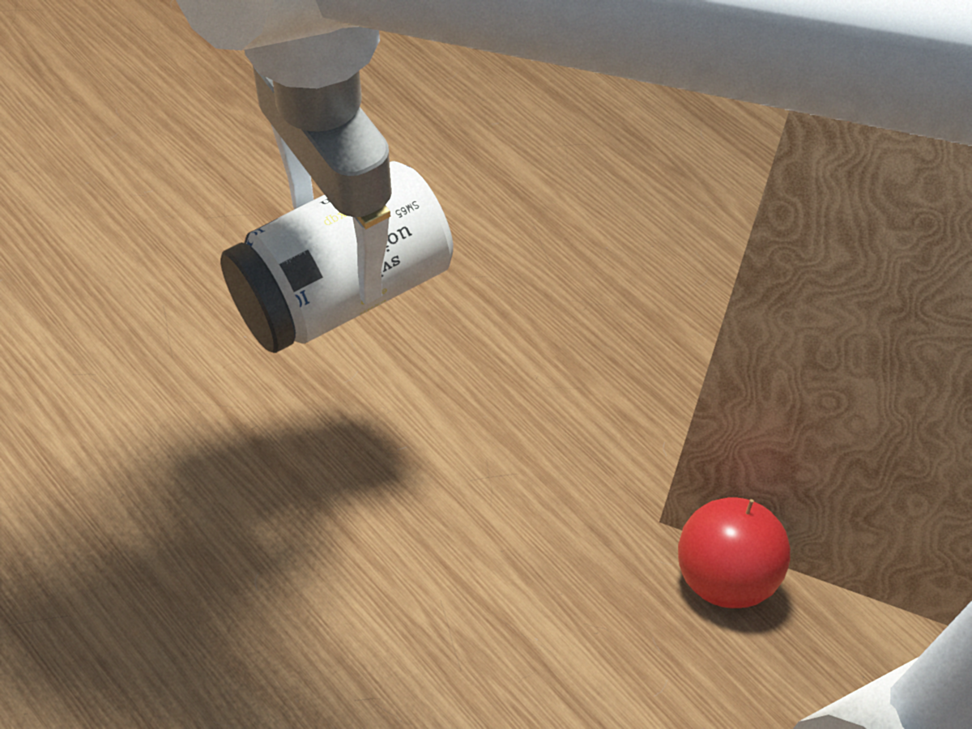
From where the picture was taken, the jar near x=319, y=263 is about 1.3 m away.
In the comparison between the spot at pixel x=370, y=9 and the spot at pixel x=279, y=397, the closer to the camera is the spot at pixel x=370, y=9.
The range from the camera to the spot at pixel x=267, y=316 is 1.3 m.
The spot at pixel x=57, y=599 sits 1.3 m from the camera.
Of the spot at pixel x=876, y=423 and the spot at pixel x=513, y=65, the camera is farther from the spot at pixel x=513, y=65.
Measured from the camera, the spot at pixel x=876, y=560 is 1.4 m away.
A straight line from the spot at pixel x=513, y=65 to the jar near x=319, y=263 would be 0.7 m long.
